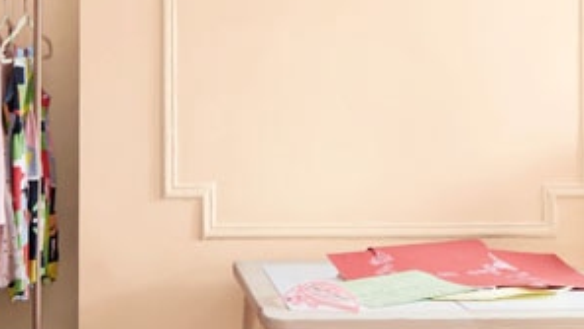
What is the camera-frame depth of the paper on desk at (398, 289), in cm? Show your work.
Opposite edges: (352, 301), (471, 288)
Actual size across the view ≈ 31.0 cm
Size in pixels = √((471 − 352)² + (301 − 288)²) = 120 px
Focal length ≈ 1000 px
Depth = focal length × actual size ÷ size in pixels = 1000 × 31.0 ÷ 120 = 258.3 cm
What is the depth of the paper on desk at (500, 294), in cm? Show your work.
Opposite edges: (446, 297), (569, 290)
Actual size across the view ≈ 31.3 cm
Size in pixels = √((569 − 446)² + (297 − 290)²) = 123 px
Depth = focal length × actual size ÷ size in pixels = 1000 × 31.3 ÷ 123 = 254.5 cm
